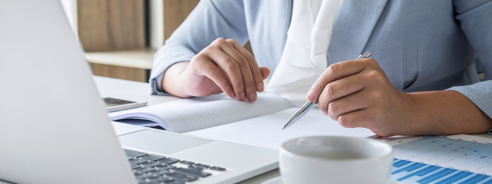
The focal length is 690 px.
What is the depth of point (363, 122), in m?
0.755
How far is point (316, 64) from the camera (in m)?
0.954
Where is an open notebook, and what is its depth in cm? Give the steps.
Position in the image: (202, 112)
Opposite edges: (112, 120), (294, 105)
Size in the image = sqrt((294 - 112)^2 + (120 - 105)^2) = 183 px
Real size ≈ 22.5 cm
Distance from the camera = focal length * real size / size in the image = 690 * 22.5 / 183 = 84.8 cm
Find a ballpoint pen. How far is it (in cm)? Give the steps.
Position in the image: (311, 104)
Opposite edges: (282, 128), (369, 52)
Size in the image = sqrt((369 - 282)^2 + (128 - 52)^2) = 116 px
Real size ≈ 13.1 cm
Distance from the camera = focal length * real size / size in the image = 690 * 13.1 / 116 = 77.9 cm
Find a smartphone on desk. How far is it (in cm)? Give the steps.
Position in the image: (121, 104)
Opposite edges: (105, 104), (146, 104)
Size in the image = 146 - 105 = 41 px
Real size ≈ 5.6 cm
Distance from the camera = focal length * real size / size in the image = 690 * 5.6 / 41 = 94.2 cm
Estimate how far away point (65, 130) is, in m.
0.547
